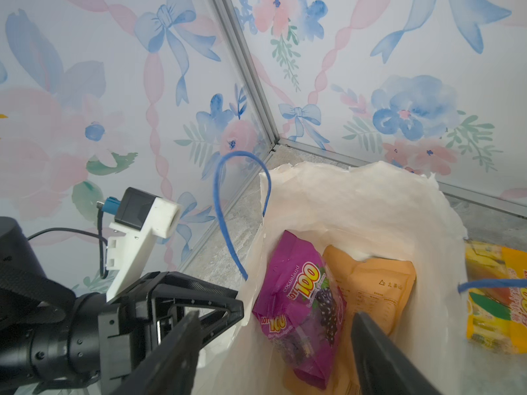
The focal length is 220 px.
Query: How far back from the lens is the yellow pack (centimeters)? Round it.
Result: approx. 31 centimeters
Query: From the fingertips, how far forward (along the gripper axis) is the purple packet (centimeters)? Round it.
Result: approx. 14 centimeters
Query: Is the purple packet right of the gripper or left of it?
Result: right
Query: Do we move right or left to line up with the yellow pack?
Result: right
